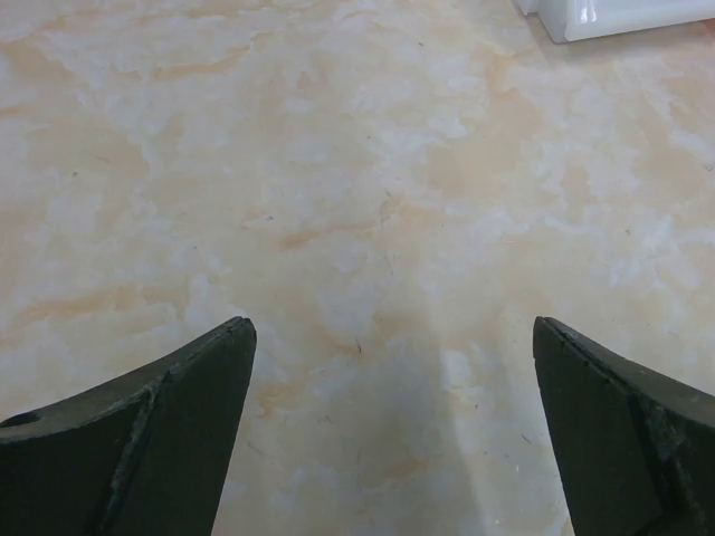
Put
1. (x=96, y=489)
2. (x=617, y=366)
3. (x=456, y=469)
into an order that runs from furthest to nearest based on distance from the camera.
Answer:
(x=456, y=469) > (x=617, y=366) > (x=96, y=489)

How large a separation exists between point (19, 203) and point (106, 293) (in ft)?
0.24

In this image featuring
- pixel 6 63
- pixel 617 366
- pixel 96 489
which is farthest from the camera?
pixel 6 63

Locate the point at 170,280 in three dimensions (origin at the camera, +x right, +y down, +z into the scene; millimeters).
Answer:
(-83, 6, 220)

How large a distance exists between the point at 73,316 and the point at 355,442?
0.13 metres

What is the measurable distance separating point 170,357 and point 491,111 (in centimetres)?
21.3

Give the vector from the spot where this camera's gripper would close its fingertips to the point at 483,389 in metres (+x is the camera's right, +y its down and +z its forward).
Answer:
(0.039, 0.029, 0.041)

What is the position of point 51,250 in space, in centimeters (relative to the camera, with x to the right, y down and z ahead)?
(-14.0, -0.8, 23.1)

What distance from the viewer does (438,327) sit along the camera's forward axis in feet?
0.66

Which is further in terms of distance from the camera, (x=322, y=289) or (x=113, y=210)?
(x=113, y=210)

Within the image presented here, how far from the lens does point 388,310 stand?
208mm

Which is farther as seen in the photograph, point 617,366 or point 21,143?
point 21,143

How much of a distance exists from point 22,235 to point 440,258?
0.642ft

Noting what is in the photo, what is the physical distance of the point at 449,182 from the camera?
0.777 feet

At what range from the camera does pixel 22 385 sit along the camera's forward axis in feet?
0.66

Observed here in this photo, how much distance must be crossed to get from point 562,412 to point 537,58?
0.752 feet

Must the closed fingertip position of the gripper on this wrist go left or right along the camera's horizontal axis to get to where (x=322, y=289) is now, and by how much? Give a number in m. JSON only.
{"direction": "left", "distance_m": 0.026}

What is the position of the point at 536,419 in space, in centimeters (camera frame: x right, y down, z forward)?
(7.0, 5.9, 18.3)

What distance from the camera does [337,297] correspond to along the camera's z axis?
0.21 meters

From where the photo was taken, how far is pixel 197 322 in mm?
210

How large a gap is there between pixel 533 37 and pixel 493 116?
0.236 ft

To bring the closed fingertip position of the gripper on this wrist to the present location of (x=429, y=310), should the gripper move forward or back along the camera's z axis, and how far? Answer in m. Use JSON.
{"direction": "forward", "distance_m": 0.058}

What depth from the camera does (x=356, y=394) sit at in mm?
192

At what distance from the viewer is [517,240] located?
219 mm

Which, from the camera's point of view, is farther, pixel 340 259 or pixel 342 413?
pixel 340 259

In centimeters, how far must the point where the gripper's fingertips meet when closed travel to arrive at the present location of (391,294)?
6.3

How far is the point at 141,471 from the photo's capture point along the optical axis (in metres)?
0.09
